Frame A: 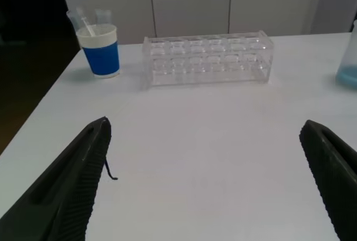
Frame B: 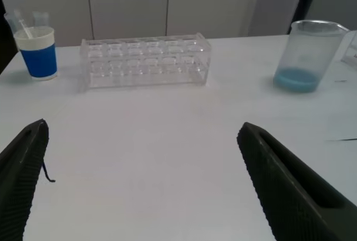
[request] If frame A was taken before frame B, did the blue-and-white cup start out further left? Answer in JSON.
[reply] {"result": "no"}
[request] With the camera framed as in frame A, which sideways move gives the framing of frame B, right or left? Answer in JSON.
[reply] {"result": "right"}
